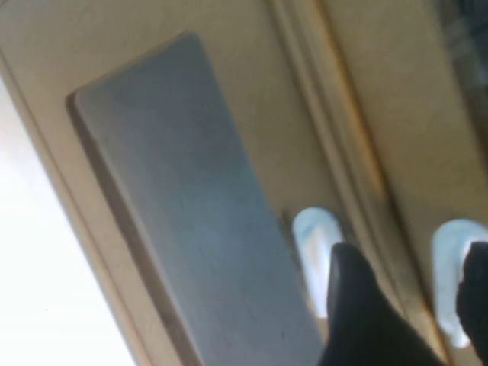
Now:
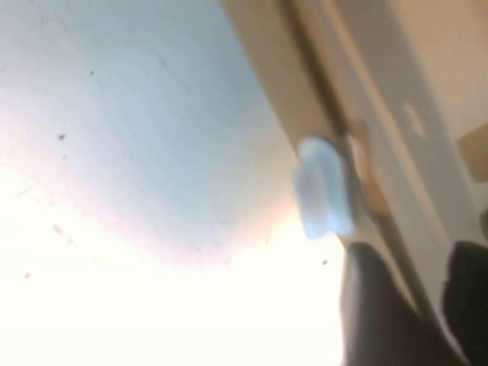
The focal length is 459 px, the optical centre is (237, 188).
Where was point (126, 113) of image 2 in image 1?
out of view
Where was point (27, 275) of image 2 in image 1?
out of view
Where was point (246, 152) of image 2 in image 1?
out of view
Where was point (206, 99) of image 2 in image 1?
out of view
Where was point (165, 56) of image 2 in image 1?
out of view
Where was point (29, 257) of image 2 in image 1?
out of view
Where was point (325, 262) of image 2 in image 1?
out of view
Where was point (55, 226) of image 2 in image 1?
out of view
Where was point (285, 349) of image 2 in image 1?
out of view
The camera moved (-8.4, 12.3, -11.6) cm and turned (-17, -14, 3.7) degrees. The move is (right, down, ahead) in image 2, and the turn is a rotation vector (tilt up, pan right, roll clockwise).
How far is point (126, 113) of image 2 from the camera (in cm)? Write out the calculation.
Match in image 1: out of view, so can't triangulate
Estimated depth ≈ 25.2 cm
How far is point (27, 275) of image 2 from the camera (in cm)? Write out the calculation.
Match in image 1: out of view, so can't triangulate
Estimated depth ≈ 21.5 cm
